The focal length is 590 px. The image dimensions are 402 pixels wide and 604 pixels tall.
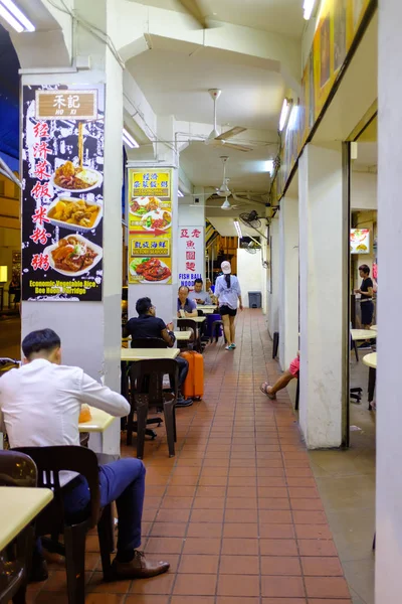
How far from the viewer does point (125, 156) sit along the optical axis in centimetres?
1024

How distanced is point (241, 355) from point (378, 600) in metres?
8.93

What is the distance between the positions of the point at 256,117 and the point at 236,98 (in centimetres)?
119

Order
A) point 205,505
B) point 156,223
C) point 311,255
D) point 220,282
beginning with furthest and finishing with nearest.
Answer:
point 220,282, point 156,223, point 311,255, point 205,505

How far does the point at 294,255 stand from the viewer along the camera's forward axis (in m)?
9.02

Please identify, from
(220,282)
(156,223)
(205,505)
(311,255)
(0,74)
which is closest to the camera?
(205,505)

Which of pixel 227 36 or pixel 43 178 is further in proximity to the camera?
pixel 227 36

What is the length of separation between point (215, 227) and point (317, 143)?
18.4 meters

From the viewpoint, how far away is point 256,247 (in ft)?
82.3

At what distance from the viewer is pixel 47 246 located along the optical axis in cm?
449

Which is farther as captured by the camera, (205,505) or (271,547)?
(205,505)

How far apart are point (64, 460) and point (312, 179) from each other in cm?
356

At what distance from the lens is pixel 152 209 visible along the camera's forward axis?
9.37 metres

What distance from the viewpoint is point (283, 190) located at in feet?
28.5

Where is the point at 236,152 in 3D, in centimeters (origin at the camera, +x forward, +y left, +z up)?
(1192, -73, 304)

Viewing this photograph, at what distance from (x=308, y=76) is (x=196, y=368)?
3.74m

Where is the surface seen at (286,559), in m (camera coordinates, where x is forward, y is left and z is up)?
(3.29, -0.48, -1.45)

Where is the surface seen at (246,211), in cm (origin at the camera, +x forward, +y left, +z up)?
(1934, -151, 297)

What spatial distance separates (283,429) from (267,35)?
401 centimetres

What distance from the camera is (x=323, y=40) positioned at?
4203 mm

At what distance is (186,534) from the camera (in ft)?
11.9

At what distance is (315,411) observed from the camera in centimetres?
533

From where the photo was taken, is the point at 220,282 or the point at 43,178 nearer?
the point at 43,178
